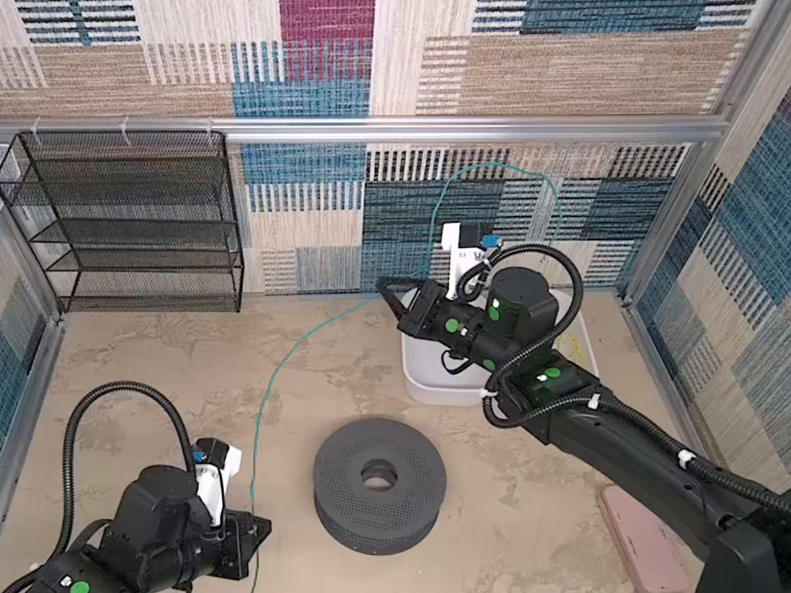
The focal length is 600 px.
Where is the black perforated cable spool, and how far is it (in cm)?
(399, 518), 86.1 cm
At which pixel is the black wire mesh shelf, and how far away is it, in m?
(113, 221), 1.127 m
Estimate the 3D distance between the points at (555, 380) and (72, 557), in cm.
48.8
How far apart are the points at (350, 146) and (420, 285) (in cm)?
41.8
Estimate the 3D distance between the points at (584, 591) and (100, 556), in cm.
67.1
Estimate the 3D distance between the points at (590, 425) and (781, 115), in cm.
66.2
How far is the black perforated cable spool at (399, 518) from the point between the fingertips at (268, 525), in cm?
21.9
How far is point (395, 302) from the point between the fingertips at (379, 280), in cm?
4.3
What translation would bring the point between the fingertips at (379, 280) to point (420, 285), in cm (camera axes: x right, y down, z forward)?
4.3, 1.2, -5.4
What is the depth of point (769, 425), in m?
0.907
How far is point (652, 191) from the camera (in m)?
1.115
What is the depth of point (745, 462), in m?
0.958
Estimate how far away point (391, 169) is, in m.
1.072
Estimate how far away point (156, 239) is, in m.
1.165
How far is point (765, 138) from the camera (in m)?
0.904
